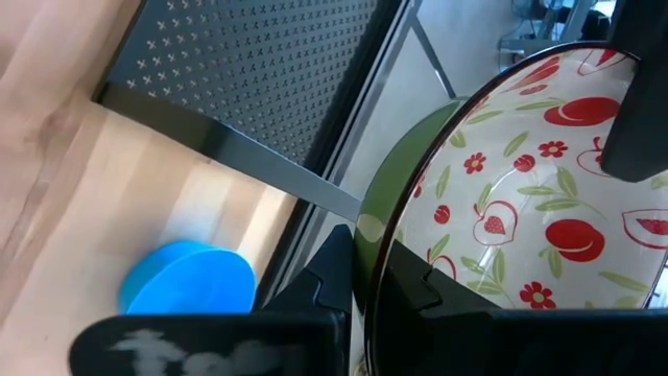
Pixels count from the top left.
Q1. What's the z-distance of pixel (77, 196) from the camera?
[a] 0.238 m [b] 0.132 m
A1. a

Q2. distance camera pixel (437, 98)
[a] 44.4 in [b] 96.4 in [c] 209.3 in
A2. b

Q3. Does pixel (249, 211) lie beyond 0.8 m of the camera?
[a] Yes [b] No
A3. b

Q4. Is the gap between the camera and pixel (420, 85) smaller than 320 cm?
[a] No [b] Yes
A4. b

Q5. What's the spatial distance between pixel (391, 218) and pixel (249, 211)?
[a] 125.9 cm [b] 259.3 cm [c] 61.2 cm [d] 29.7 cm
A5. d

